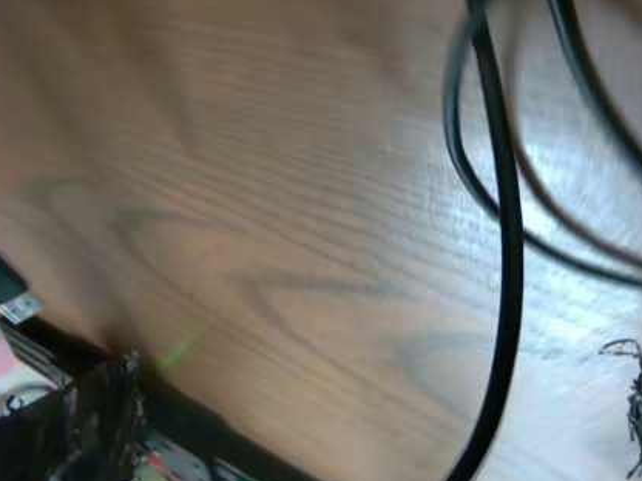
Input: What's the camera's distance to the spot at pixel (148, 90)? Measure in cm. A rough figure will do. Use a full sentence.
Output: The camera is separated from the spot at pixel (148, 90) by 26 centimeters.
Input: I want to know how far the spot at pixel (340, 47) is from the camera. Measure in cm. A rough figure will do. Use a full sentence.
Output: From the lens, the spot at pixel (340, 47) is about 18 centimeters away.
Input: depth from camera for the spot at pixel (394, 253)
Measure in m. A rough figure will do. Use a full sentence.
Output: From the viewpoint of this photo, the spot at pixel (394, 253) is 0.22 meters away.
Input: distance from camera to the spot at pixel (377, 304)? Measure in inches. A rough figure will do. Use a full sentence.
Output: The camera sees the spot at pixel (377, 304) at a depth of 9 inches.
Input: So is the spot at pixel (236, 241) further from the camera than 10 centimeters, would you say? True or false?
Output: True.
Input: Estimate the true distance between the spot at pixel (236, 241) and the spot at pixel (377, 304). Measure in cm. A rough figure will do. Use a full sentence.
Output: The distance separating the spot at pixel (236, 241) and the spot at pixel (377, 304) is roughly 9 centimeters.
